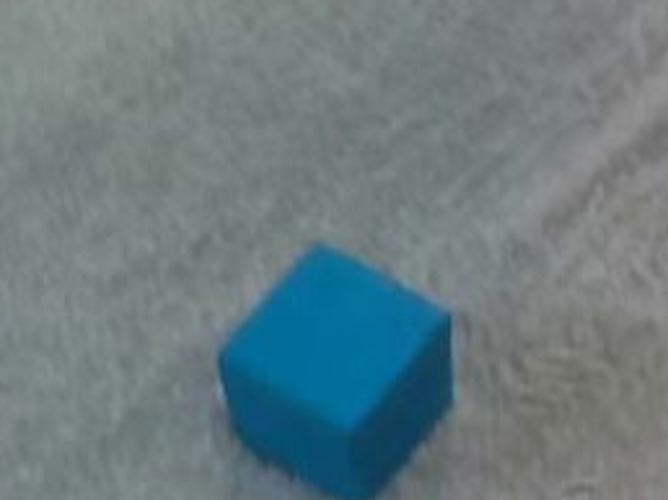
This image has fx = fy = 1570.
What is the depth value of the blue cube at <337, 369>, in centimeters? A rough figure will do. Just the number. 36
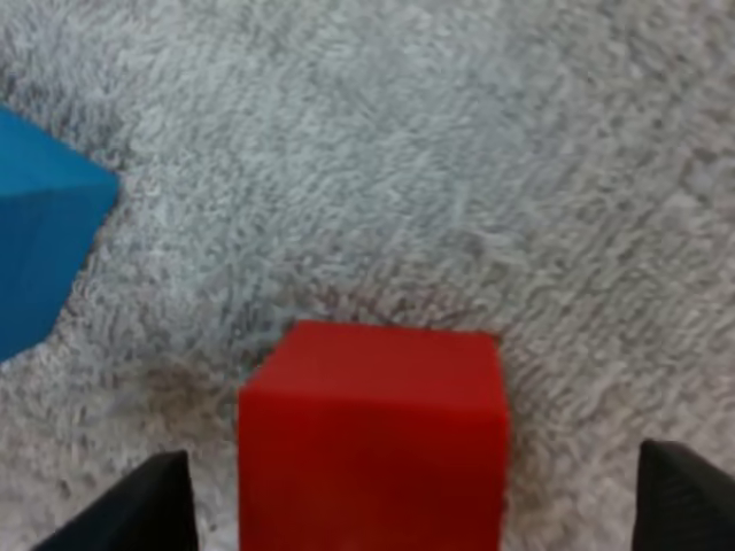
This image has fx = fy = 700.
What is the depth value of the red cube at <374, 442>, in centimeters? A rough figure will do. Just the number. 10
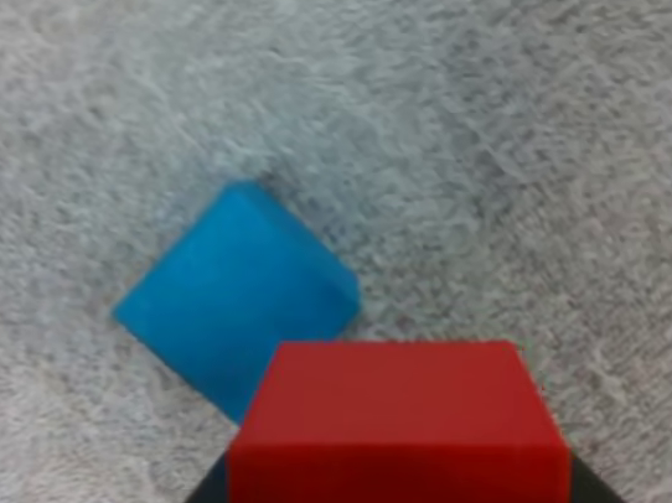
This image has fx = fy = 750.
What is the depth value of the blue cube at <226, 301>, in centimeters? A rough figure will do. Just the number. 17
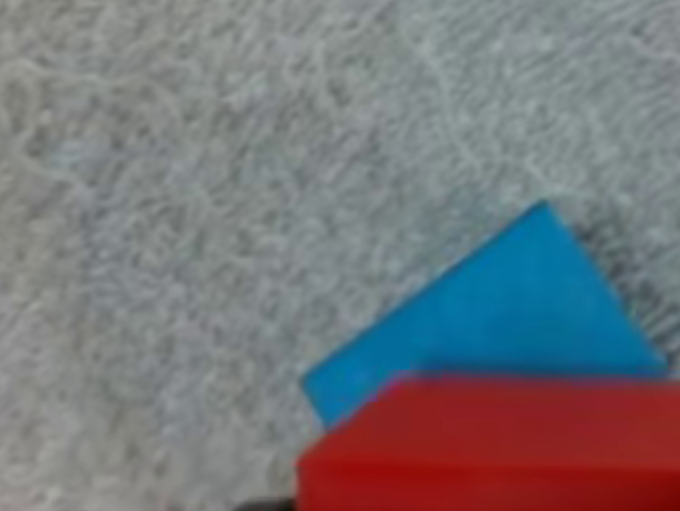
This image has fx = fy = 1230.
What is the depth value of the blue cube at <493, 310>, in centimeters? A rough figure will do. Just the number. 16
